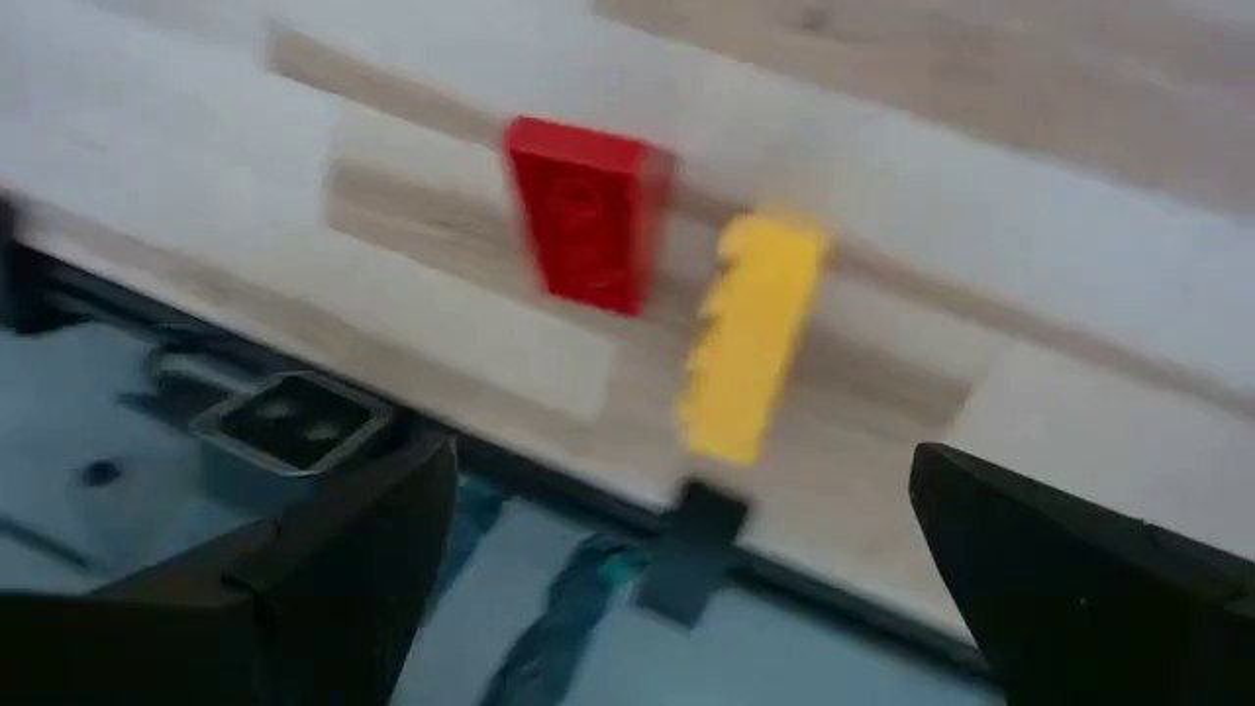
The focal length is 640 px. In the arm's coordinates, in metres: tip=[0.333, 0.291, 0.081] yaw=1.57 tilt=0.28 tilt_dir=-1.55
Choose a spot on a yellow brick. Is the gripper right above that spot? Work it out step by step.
Yellow brick: pixel (755, 336)
Where the gripper would land: (732, 351)
Gap right in the picture ≈ 0.005 m
Gap up in the picture ≈ 0.004 m
Picture right, in the arm's axes = (cos(yaw), sin(yaw)) = (cos(1.57), sin(1.57)) = (0.001, 1.000)
Picture up, in the arm's axes = (-sin(yaw), cos(yaw)) = (-1.000, 0.001)
Move = gap right × picture right + gap up × picture up = 0.005 × (0.001, 1.000) + 0.004 × (-1.000, 0.001) = (-0.004, 0.005) m
New position = tip + move = (0.333, 0.291) + (-0.004, 0.005) = (0.329, 0.296) m
Length of the move = √((-0.004)² + 0.005²) = 0.006 m
Lined up (within 0.02 m)? 0.006 < 0.02, so yes
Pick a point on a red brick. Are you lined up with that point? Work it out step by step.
Red brick: pixel (585, 212)
Where the gripper would land: (732, 351)
Gap right in the picture ≈ -0.037 m
Gap up in the picture ≈ 0.034 m
Picture right, in the arm's axes = (cos(yaw), sin(yaw)) = (cos(1.57), sin(1.57)) = (0.001, 1.000)
Picture up, in the arm's axes = (-sin(yaw), cos(yaw)) = (-1.000, 0.001)
Move = gap right × picture right + gap up × picture up = -0.037 × (0.001, 1.000) + 0.034 × (-1.000, 0.001) = (-0.034, -0.037) m
New position = tip + move = (0.333, 0.291) + (-0.034, -0.037) = (0.299, 0.254) m
Length of the move = √((-0.034)² + (-0.037)²) = 0.050 m
Lined up (within 0.02 m)? 0.050 ≥ 0.02, so no
